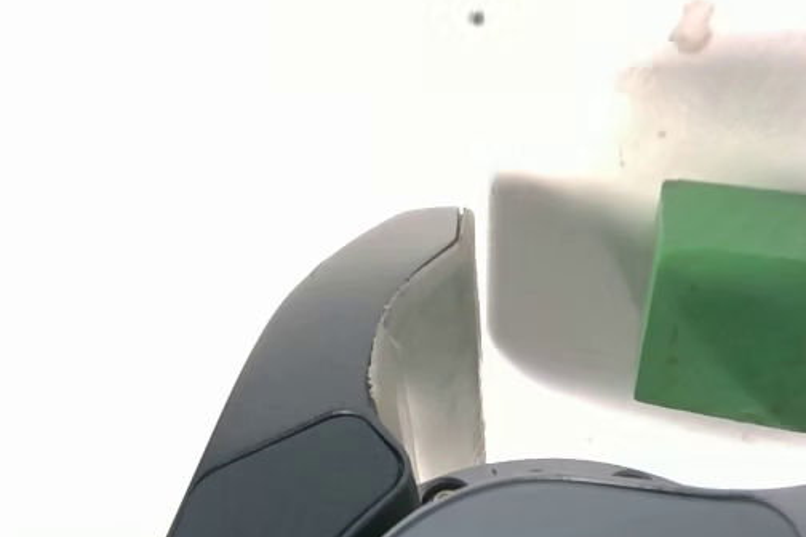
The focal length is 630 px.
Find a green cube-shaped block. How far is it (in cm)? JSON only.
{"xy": [763, 275], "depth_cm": 12.1}
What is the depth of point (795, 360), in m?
0.126
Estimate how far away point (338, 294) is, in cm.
9.3
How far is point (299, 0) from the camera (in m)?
0.162
